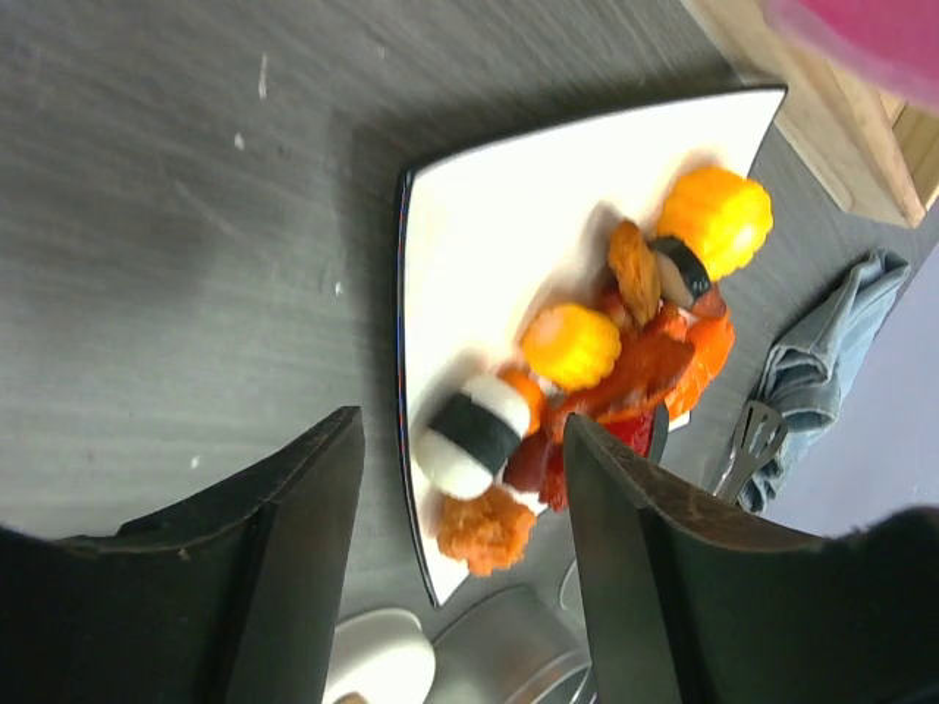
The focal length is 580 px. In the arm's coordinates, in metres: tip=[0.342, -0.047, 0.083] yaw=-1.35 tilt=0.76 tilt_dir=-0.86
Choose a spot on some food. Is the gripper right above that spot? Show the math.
Food: at (484, 531)
Spot straight below the gripper: (328, 319)
Offset right in the image: about 0.037 m
Offset up in the image: about -0.094 m
Image right, in the arm's axes = (cos(yaw), sin(yaw)) = (cos(-1.35), sin(-1.35)) = (0.219, -0.976)
Image up, in the arm's axes = (-sin(yaw), cos(yaw)) = (0.976, 0.219)
Move = offset right * image right + offset up * image up = 0.037 * (0.219, -0.976) + (-0.094) * (0.976, 0.219) = (-0.084, -0.057) m
Goal = tip + move = (0.342, -0.047) + (-0.084, -0.057) = (0.258, -0.104) m
Length of the move = sqrt((-0.084)^2 + (-0.057)^2) = 0.102 m
Lined up (within 0.02 m)? 0.102 >= 0.02, so no
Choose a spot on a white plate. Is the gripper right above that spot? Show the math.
White plate: at (506, 220)
Spot straight below the gripper: (328, 319)
Offset right in the image: about 0.066 m
Offset up in the image: about 0.025 m
Image right, in the arm's axes = (cos(yaw), sin(yaw)) = (cos(-1.35), sin(-1.35)) = (0.219, -0.976)
Image up, in the arm's axes = (-sin(yaw), cos(yaw)) = (0.976, 0.219)
Move = offset right * image right + offset up * image up = 0.066 * (0.219, -0.976) + 0.025 * (0.976, 0.219) = (0.039, -0.059) m
Goal = tip + move = (0.342, -0.047) + (0.039, -0.059) = (0.381, -0.106) m
Length of the move = sqrt(0.039^2 + (-0.059)^2) = 0.071 m
Lined up (within 0.02 m)? 0.071 >= 0.02, so no
